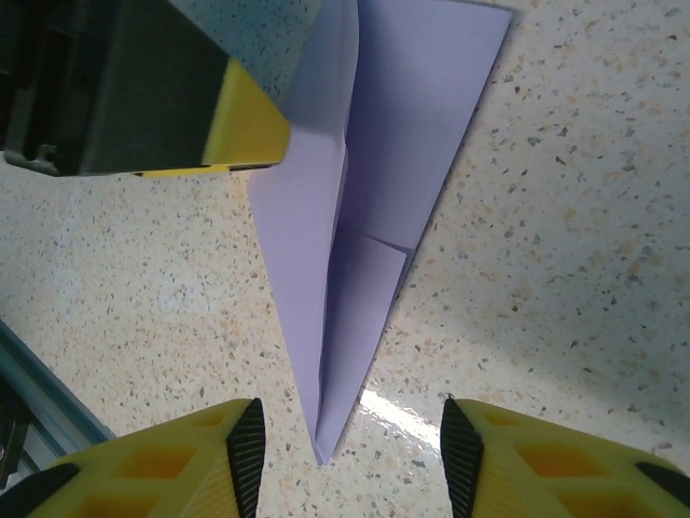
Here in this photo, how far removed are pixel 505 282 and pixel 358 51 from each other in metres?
0.123

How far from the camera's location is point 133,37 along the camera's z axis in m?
0.121

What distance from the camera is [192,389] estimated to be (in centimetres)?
23.3

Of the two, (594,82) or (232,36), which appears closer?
(594,82)

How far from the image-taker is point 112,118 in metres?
0.124

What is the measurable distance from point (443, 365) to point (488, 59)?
120 millimetres

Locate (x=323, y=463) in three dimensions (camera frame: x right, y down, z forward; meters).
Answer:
(-0.010, 0.090, 0.188)

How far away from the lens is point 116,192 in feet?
0.924

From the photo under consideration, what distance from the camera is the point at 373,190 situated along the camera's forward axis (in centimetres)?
18.3

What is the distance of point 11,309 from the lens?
0.348 meters

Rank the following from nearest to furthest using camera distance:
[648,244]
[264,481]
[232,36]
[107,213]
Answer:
[648,244], [264,481], [232,36], [107,213]

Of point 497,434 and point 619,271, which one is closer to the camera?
point 497,434

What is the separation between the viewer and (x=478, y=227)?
16.1cm

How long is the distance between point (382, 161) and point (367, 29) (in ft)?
0.208

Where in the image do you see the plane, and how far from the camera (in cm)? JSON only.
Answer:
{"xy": [372, 291], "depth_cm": 18.2}

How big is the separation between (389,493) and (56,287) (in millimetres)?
285

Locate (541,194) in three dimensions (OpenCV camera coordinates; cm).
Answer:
(7.0, -2.5, 15.0)

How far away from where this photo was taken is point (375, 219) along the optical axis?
18.2 centimetres
